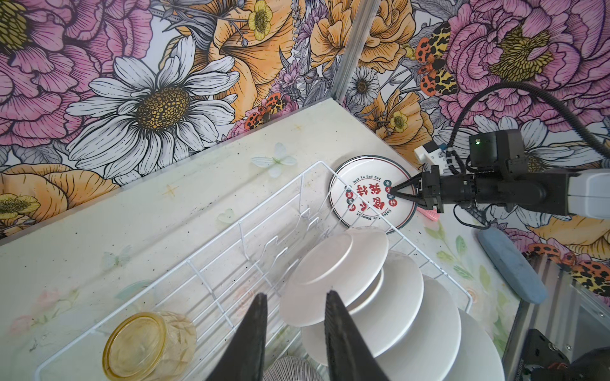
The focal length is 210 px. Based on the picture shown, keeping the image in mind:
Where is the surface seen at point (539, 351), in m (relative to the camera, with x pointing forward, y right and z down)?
(0.407, 0.459, 0.299)

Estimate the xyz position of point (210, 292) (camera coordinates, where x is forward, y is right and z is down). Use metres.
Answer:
(0.371, -0.150, 0.177)

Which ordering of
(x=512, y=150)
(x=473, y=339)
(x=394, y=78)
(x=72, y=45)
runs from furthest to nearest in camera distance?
1. (x=394, y=78)
2. (x=512, y=150)
3. (x=72, y=45)
4. (x=473, y=339)

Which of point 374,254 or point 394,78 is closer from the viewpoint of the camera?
point 374,254

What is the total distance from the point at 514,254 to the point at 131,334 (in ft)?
2.385

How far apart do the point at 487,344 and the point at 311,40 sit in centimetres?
64.0

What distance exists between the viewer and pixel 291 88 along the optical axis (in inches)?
25.03

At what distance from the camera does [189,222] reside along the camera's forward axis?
1.436 ft

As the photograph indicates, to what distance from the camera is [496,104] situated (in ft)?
1.625

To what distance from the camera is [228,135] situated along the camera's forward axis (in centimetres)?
59.1

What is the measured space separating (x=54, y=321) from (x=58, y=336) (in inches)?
0.89

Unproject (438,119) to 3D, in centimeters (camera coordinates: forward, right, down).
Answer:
(59.9, 39.5, -16.7)

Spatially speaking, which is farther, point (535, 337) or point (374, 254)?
point (535, 337)

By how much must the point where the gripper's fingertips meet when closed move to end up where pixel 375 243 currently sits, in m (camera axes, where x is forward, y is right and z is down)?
(0.203, 0.108, 0.027)

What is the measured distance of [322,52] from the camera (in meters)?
0.624

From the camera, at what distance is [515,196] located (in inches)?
13.53

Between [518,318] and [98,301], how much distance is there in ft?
2.594

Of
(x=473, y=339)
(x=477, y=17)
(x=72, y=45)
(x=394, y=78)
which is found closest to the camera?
(x=473, y=339)

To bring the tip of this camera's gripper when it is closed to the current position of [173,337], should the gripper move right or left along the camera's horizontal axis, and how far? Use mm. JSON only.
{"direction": "left", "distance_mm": 152}

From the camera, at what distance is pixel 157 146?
469 mm

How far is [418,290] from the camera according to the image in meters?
0.261

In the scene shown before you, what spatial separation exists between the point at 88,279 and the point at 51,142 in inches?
8.49

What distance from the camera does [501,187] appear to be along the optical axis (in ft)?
1.192

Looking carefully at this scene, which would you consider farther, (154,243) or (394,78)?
(394,78)

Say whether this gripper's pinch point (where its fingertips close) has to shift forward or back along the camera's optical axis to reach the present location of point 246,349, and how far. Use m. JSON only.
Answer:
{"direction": "back", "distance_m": 0.029}

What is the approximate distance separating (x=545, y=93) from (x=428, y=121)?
0.783 ft

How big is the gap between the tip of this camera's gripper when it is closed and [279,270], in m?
0.342
